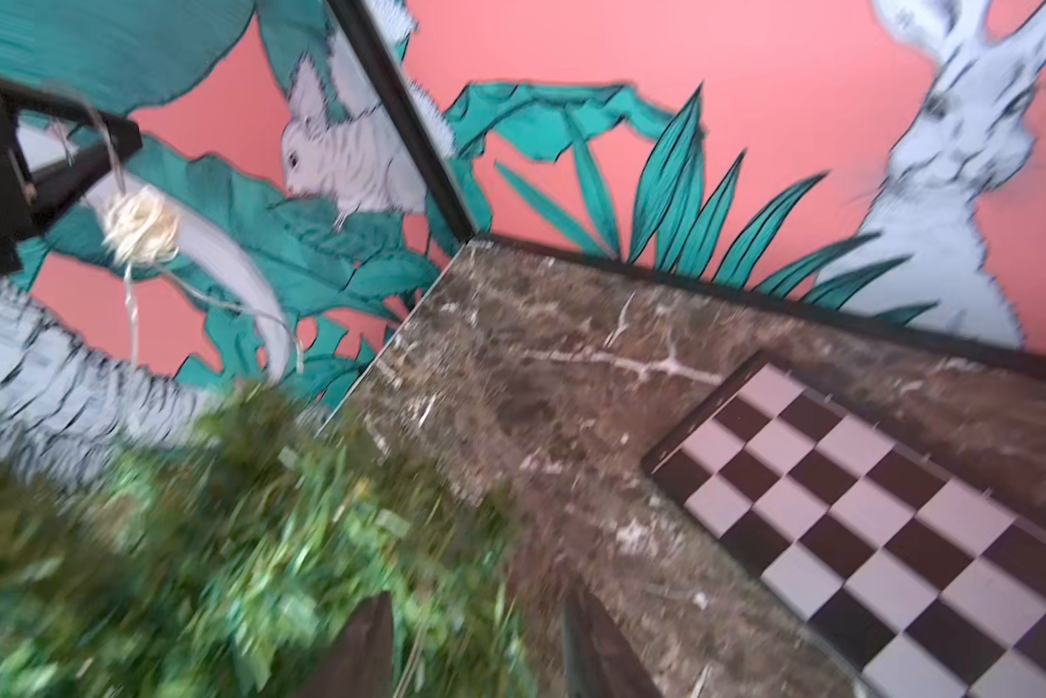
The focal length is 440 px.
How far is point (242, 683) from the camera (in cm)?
13.8
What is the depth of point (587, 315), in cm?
51.5
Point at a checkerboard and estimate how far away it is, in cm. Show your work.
Pixel: (947, 598)
Endpoints: (840, 659), (960, 478)
Span in pixels = √((960 - 840)² + (659 - 478)²) = 217 px
Physical span ≈ 13.6 cm
Distance from the camera = focal length · physical span / span in pixels = 440 · 13.6 / 217 = 27.6 cm
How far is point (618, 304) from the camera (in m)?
0.505
